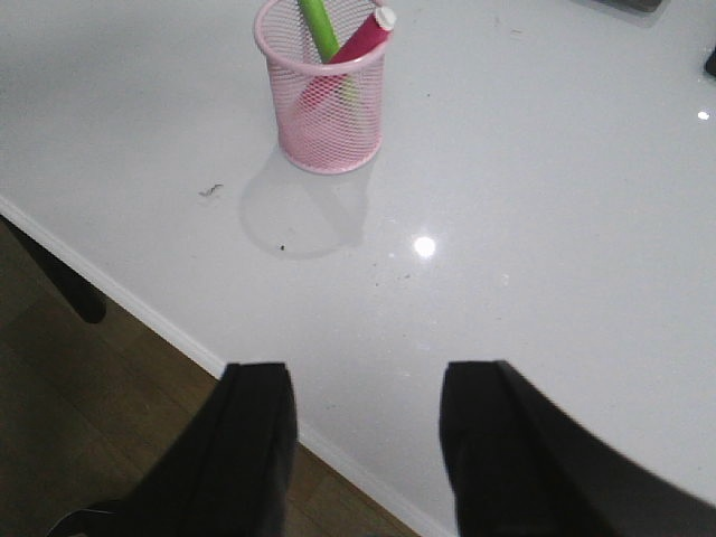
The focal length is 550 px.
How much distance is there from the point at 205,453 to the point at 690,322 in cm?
35.3

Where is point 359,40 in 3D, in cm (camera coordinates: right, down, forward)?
(0.3, -13.2, 33.9)

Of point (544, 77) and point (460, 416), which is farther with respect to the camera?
point (544, 77)

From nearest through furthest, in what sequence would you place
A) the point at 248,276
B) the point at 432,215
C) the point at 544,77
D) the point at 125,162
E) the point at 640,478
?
the point at 640,478 → the point at 248,276 → the point at 432,215 → the point at 125,162 → the point at 544,77

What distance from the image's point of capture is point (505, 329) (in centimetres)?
34.7

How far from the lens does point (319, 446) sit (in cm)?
31.0

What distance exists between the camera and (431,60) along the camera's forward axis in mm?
482

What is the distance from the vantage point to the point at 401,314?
1.158 ft

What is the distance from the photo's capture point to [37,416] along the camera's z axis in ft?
3.53

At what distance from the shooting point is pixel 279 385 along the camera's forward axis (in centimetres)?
10.0

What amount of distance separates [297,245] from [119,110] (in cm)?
20.1

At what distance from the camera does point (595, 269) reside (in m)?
0.37

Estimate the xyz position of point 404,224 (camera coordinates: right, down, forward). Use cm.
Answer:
(3.5, -2.2, 39.0)

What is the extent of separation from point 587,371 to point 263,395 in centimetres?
28.5

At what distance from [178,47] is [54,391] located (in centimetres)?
87.7

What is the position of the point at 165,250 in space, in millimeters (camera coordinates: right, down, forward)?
(-130, -4, 380)

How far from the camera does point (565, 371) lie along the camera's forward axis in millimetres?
332

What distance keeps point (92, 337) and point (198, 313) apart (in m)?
0.93

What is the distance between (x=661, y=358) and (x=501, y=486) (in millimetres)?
307

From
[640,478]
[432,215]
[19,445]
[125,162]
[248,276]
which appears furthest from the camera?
[19,445]

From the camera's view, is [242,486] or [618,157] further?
[618,157]

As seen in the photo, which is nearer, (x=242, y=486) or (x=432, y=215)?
(x=242, y=486)

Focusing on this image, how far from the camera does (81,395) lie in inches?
43.19
